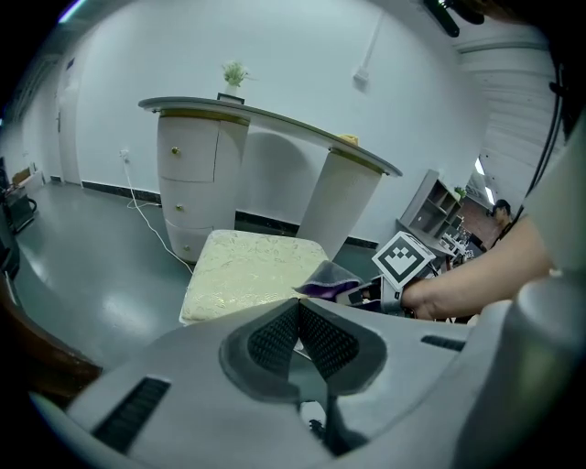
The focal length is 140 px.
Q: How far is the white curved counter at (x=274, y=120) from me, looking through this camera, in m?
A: 0.353
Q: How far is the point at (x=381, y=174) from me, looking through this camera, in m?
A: 0.540
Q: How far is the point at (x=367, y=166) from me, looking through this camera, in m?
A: 0.495
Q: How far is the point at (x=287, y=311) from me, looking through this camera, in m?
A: 0.089
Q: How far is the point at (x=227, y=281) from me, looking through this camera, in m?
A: 0.245
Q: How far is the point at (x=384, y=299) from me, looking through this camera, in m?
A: 0.176
